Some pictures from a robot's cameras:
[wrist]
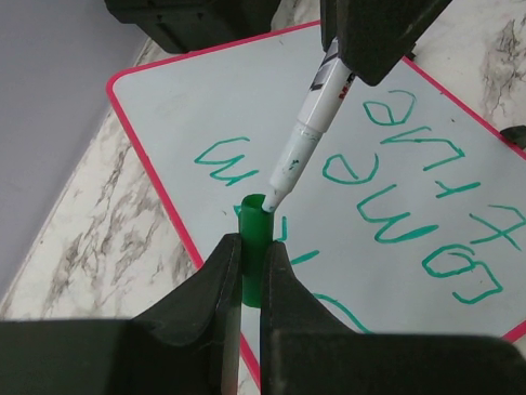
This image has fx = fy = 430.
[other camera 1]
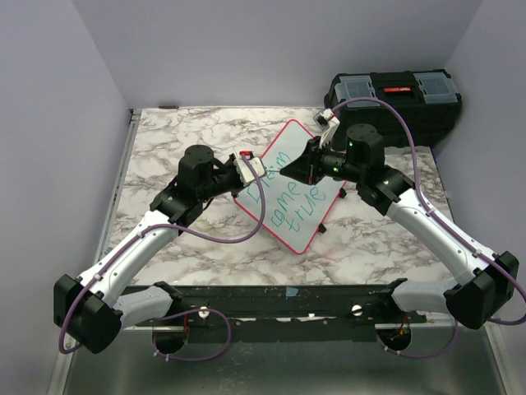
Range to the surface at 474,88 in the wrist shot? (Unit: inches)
roughly 16.2 inches
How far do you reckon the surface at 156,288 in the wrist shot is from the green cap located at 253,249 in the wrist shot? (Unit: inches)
roughly 14.6 inches
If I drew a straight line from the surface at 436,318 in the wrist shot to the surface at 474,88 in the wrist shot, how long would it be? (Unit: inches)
roughly 10.3 inches
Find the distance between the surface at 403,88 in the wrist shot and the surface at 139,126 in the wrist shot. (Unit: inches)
roughly 9.5 inches
